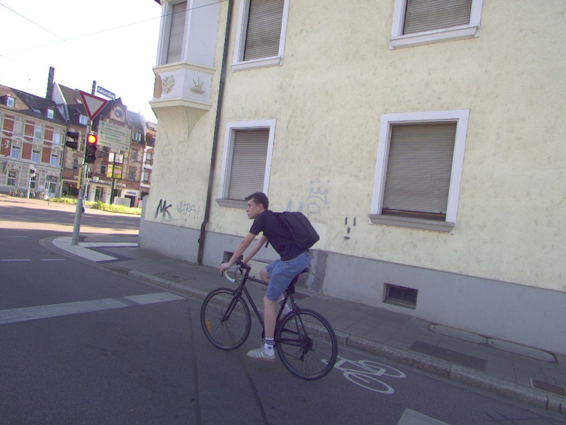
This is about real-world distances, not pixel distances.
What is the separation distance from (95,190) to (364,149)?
203 ft

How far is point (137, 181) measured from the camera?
66221mm

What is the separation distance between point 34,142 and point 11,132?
9.65 ft

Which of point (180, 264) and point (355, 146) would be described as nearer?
point (355, 146)

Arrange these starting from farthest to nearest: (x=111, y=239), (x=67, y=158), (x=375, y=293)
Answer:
1. (x=67, y=158)
2. (x=111, y=239)
3. (x=375, y=293)

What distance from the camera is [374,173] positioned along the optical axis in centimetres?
683

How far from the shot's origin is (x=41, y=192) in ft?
173

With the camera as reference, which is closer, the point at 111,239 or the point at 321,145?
the point at 321,145

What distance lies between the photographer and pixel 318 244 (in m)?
3.47

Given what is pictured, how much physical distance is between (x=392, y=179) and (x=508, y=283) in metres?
2.60

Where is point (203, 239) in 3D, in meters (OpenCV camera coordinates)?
(-2.02, 0.67, 8.90)

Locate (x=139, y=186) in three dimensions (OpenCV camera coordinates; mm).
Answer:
(-27230, -4637, 66645)

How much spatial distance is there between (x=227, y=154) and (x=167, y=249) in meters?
3.11

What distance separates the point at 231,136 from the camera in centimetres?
893

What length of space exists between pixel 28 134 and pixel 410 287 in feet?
199

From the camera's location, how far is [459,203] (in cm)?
601

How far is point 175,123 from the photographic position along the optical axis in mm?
9836

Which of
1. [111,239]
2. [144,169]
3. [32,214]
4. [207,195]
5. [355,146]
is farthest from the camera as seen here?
[144,169]

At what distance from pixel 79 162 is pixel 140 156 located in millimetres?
11272

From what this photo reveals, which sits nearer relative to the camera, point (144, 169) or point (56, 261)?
point (56, 261)

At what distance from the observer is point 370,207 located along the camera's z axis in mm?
6861

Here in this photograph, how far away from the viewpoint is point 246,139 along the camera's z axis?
883cm

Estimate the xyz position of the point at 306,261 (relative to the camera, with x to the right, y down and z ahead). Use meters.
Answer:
(0.24, 0.47, 3.44)
